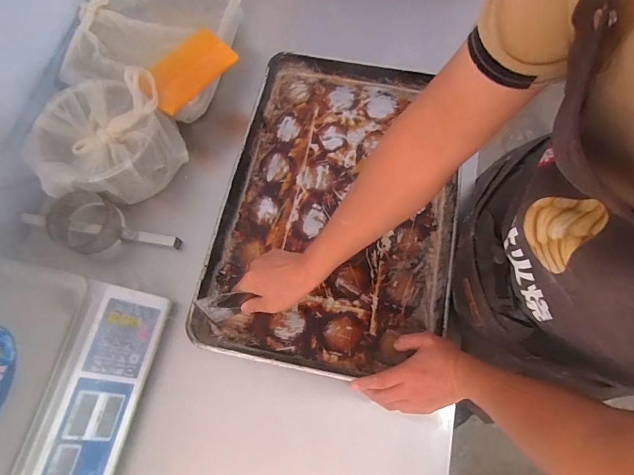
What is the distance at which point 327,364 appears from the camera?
2.001ft

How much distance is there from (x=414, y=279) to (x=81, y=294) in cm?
52.8

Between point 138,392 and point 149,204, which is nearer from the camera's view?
point 138,392

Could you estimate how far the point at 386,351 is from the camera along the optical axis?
61.4cm

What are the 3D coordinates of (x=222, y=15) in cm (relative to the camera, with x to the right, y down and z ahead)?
(-18.5, -43.8, 73.7)

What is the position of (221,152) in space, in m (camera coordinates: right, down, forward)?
(-0.210, -0.189, 0.824)

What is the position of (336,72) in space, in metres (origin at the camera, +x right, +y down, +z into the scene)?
(0.042, -0.352, 0.790)

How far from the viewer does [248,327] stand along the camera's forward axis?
0.629 meters

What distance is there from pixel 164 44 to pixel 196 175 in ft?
0.866

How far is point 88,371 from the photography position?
1.771 ft

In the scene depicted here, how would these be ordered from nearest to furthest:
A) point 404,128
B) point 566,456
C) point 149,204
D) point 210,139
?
1. point 566,456
2. point 404,128
3. point 149,204
4. point 210,139

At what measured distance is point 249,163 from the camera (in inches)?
28.41

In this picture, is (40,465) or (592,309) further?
(40,465)

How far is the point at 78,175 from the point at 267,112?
0.361 meters

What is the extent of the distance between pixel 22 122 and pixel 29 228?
189 mm

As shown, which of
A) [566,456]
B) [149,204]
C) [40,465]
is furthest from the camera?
[149,204]

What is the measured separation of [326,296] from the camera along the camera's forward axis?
0.648 meters

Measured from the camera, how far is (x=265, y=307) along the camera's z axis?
556mm

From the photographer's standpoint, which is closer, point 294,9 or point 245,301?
point 245,301

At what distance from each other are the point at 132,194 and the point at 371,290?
45.7 cm

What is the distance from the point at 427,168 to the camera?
41.3 cm

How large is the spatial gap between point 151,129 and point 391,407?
1.902 feet

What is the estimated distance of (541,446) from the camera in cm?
31.6
